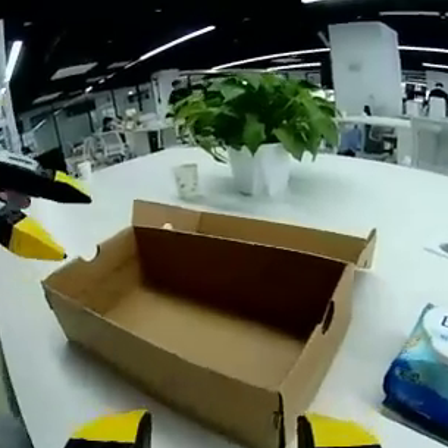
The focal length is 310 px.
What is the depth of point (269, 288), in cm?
32.2
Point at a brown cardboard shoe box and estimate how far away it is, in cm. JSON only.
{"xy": [222, 312], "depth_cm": 36.1}
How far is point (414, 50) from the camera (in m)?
3.799
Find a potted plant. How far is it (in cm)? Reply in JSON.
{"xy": [268, 118], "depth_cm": 60.2}
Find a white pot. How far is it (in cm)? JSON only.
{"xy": [260, 174], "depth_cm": 69.4}
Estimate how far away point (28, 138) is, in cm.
474.8
